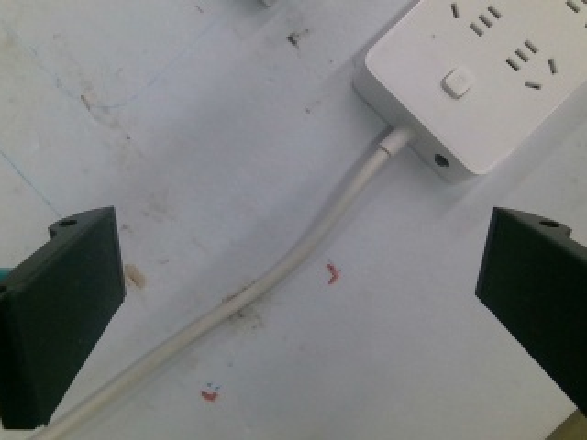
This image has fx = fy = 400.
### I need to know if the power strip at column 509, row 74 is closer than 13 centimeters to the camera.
No.

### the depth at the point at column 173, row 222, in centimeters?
22.1 centimeters.

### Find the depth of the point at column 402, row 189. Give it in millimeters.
229 millimeters.

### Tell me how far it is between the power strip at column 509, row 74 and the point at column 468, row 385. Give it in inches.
6.5 inches.

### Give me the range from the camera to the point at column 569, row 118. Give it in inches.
9.4 inches.

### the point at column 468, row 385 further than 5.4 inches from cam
Yes.

